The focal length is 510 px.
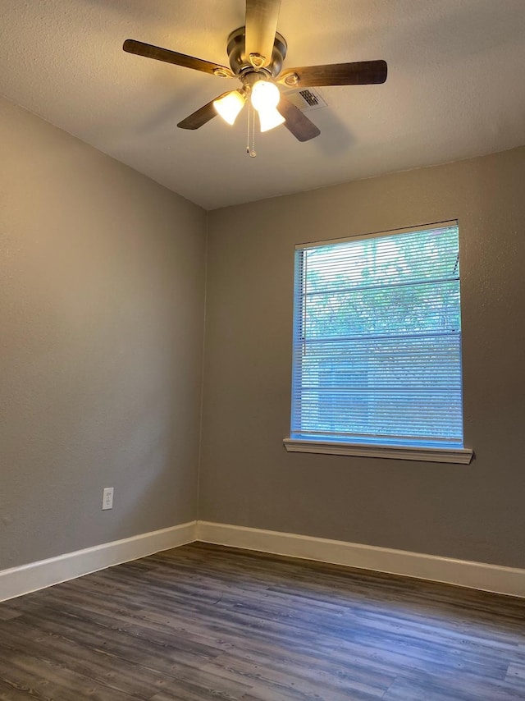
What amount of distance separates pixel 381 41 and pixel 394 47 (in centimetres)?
6

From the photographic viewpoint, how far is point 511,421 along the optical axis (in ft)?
8.75

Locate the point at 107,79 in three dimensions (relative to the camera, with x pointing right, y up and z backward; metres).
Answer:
(-0.70, 1.22, -2.29)

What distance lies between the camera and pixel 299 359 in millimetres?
3359

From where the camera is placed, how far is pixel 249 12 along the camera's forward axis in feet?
5.43

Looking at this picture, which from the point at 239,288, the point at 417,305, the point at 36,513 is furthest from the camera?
the point at 239,288

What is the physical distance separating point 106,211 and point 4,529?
1.76 meters

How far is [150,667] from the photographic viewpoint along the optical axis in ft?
5.69

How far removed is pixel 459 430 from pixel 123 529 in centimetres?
200

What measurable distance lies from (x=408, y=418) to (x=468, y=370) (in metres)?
0.43

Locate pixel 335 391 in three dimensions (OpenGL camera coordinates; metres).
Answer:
(0.46, -0.26, -3.21)

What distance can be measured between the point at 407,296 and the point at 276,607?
1845 millimetres

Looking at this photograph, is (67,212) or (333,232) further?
(333,232)

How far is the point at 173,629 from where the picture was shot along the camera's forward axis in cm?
204

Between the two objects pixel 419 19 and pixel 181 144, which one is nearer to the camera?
pixel 419 19

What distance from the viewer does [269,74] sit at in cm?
201

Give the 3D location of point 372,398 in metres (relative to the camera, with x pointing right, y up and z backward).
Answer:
(0.67, -0.29, -3.08)

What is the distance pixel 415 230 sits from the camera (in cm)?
305

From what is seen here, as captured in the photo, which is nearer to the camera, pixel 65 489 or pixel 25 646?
pixel 25 646

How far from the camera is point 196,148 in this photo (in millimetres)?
2889

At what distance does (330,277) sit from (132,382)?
1.42m

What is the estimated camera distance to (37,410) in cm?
252

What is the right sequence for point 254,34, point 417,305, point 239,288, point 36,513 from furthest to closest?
point 239,288
point 417,305
point 36,513
point 254,34
